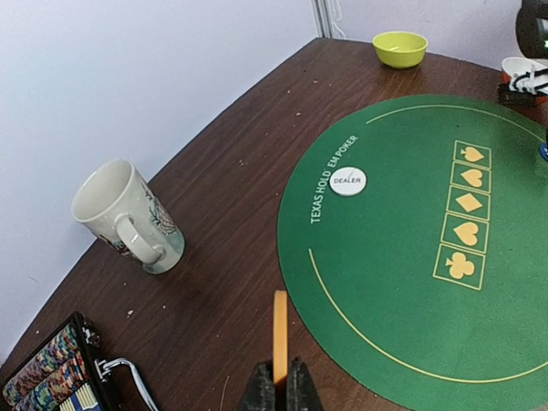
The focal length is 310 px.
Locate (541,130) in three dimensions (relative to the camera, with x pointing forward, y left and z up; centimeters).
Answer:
(35.7, -43.2, 12.7)

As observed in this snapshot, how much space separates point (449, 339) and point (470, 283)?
0.213ft

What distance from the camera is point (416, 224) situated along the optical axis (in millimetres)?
329

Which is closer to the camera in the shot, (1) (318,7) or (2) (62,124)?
(2) (62,124)

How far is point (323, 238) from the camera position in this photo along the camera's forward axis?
35.2 centimetres

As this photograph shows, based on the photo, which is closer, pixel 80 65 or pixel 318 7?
pixel 80 65

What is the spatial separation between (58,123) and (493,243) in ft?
1.942

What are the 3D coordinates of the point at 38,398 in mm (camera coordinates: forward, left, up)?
(254, 300, -239)

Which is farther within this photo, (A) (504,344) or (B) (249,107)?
(B) (249,107)

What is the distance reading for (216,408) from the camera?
0.259m

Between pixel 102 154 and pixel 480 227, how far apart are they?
546mm

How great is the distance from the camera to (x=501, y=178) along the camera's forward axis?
330mm

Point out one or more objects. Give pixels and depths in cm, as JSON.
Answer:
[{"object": "orange disc", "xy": [280, 329], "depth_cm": 9.1}, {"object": "beige mug", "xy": [124, 212], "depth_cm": 28.9}, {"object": "white dealer disc", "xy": [347, 181], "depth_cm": 38.9}, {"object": "open chip case", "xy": [60, 377], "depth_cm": 27.1}]

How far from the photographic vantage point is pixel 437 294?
0.272 meters

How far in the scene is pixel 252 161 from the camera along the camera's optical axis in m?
0.471

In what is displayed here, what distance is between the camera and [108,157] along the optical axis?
1.478ft

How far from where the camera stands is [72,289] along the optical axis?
1.339 ft

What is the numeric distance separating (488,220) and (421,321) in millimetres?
152
